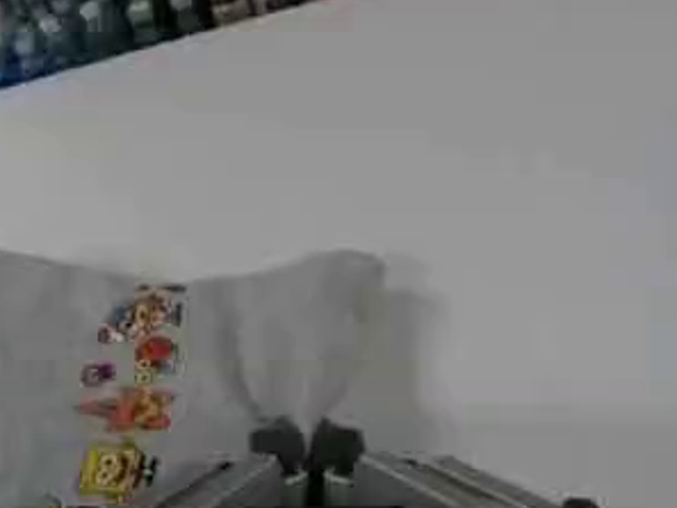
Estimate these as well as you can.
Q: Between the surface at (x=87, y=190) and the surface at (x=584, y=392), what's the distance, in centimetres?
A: approximately 26.5 centimetres
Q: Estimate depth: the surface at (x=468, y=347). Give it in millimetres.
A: approximately 245 millimetres
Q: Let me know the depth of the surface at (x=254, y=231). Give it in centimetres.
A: approximately 32.0 centimetres
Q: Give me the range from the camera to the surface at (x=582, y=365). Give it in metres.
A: approximately 0.230 metres
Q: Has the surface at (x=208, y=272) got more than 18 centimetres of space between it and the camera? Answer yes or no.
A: yes
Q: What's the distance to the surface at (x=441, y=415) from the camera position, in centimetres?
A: approximately 22.7 centimetres
